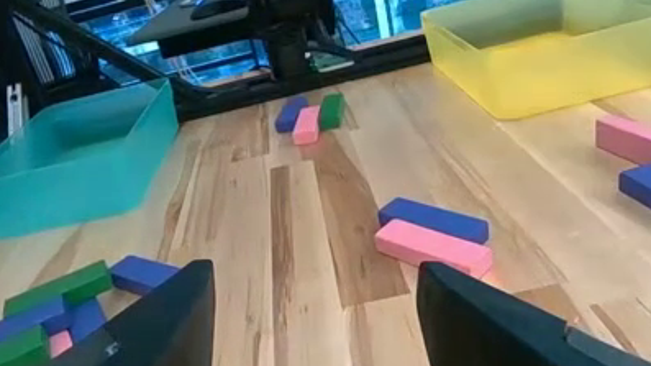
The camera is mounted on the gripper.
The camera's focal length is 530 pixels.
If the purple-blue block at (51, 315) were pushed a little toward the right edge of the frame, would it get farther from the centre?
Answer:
No.
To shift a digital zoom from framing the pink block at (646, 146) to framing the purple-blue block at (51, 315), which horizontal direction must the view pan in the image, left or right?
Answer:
Left.
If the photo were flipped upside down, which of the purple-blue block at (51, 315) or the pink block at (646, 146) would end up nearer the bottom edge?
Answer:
The pink block.
